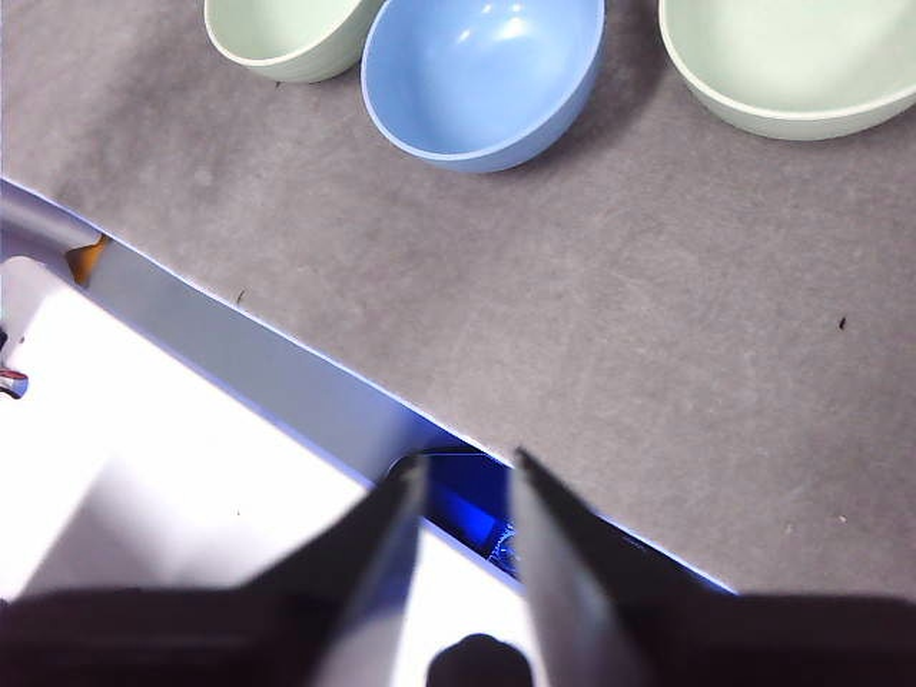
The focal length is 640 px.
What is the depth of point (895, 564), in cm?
26.5
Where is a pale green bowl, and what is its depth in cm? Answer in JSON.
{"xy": [799, 70], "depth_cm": 32.3}
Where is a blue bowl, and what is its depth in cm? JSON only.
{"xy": [475, 85], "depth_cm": 39.1}
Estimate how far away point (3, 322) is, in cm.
51.7
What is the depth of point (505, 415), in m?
0.34
